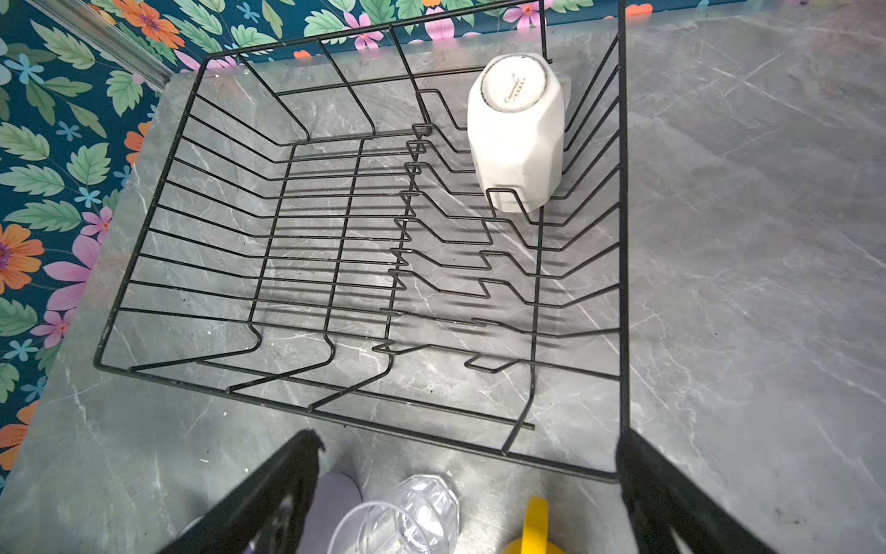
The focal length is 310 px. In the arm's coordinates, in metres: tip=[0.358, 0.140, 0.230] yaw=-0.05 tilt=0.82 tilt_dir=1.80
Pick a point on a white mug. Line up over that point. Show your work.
White mug: pixel (515, 134)
Going straight down, the gripper lands at: (526, 397)
Gap right in the image ~ 0.017 m (measured parallel to the ground, though from here the point appears left of the landing spot)
Gap up in the image ~ 0.167 m
Image right, in the arm's axes = (cos(yaw), sin(yaw)) = (cos(-0.05), sin(-0.05)) = (0.999, -0.050)
Image up, in the arm's axes = (-sin(yaw), cos(yaw)) = (0.050, 0.999)
Move = gap right * image right + gap up * image up = 0.017 * (0.999, -0.050) + 0.167 * (0.050, 0.999) = (0.025, 0.166) m
New position = tip + move = (0.358, 0.140) + (0.025, 0.166) = (0.383, 0.306) m
Length of the move = sqrt(0.025**2 + 0.166**2) = 0.168 m
Lined up before the move (within 0.02 m)? 0.168 >= 0.02, so no
